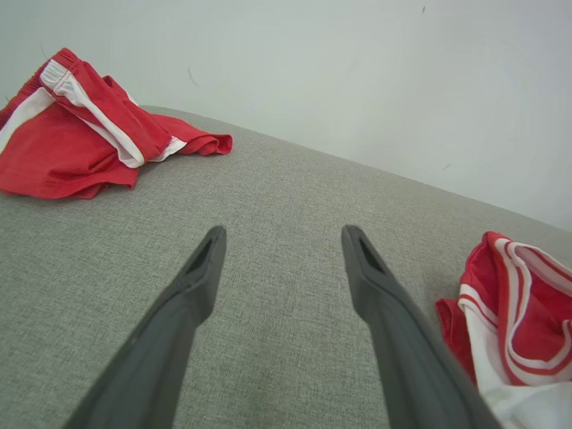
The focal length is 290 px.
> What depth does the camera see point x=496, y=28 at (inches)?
18.3in
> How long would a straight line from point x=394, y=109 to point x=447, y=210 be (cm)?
26.6cm
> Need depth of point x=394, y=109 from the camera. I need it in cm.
54.7cm
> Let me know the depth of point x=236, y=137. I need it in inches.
15.2in
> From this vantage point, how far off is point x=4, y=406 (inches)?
4.8in
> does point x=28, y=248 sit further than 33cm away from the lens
No
